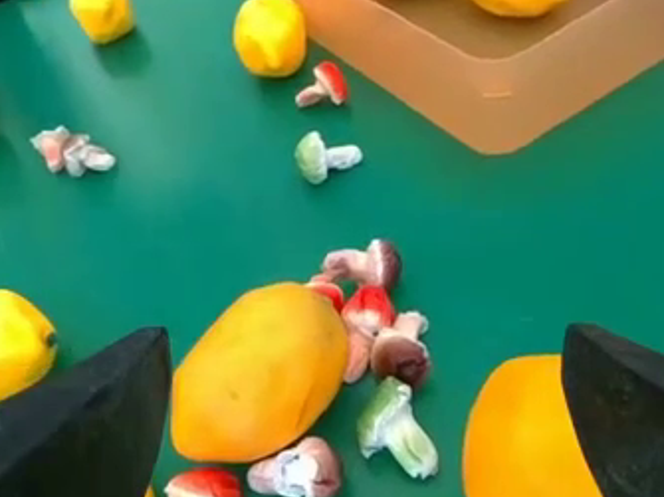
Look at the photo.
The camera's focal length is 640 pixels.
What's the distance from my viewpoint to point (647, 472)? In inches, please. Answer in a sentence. Along the camera's viewing axis, point (647, 472) is 3.3 in out.
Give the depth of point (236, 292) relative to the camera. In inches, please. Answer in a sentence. From where the picture was taken, point (236, 292) is about 12.8 in away.
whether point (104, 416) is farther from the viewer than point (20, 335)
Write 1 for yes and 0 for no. 0
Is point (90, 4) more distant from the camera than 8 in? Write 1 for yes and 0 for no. 1
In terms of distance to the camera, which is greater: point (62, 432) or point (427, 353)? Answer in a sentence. Ranking point (62, 432) and point (427, 353) by depth, the farther comes out as point (427, 353).
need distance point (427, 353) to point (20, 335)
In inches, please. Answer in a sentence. Between point (427, 353) and point (20, 335), the distance is 7.1 in.
